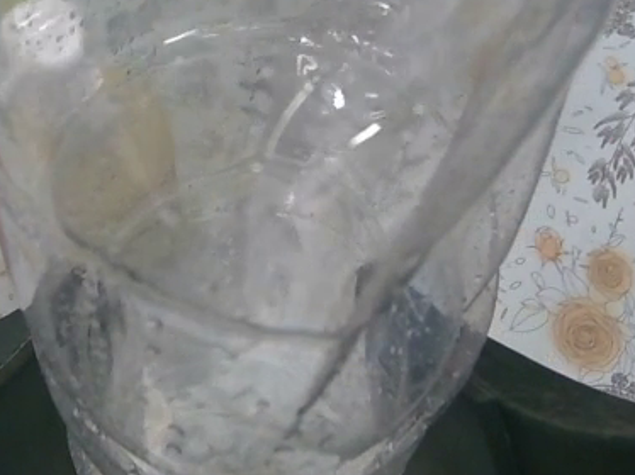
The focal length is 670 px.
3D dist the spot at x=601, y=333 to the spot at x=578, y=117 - 5.5in
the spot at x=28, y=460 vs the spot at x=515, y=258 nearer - the spot at x=28, y=460
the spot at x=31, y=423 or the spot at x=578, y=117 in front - the spot at x=31, y=423
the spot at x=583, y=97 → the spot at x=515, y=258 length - 5.0in
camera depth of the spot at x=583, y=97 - 17.8in
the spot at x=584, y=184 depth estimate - 17.0in
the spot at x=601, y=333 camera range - 15.8in
